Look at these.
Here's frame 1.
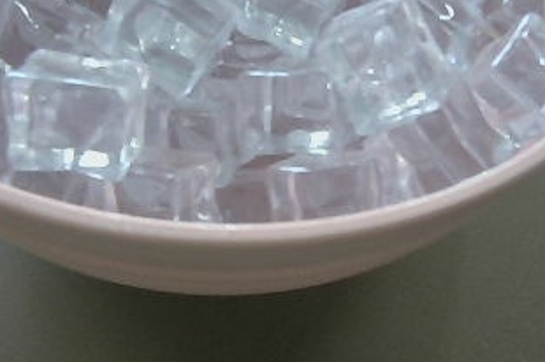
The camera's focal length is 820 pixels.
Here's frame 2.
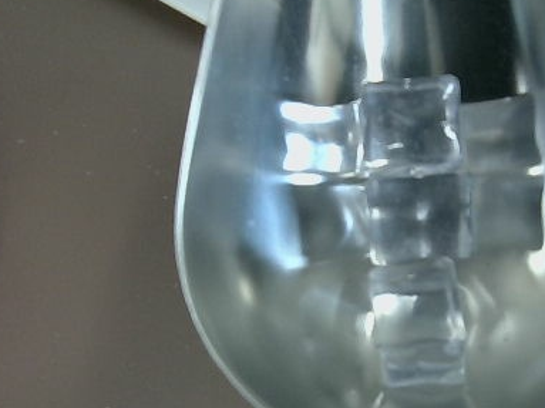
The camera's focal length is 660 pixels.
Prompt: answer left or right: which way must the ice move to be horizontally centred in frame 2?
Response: Left

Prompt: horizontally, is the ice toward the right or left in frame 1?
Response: Left

